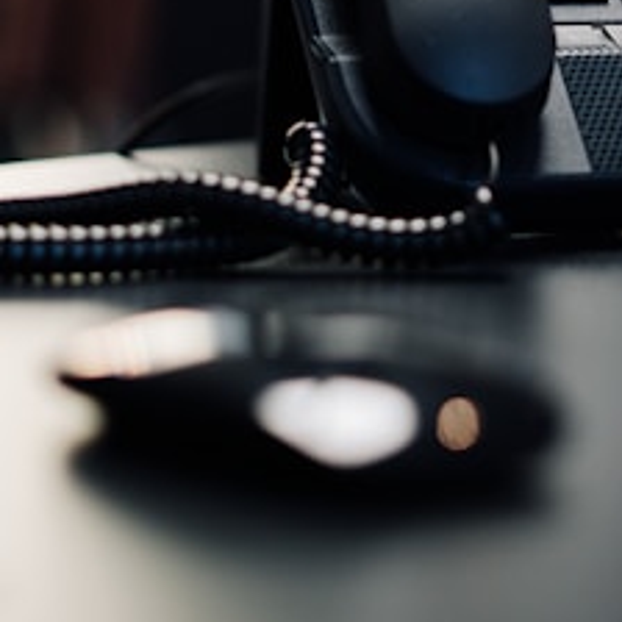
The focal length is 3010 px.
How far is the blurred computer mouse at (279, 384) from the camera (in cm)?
62.7
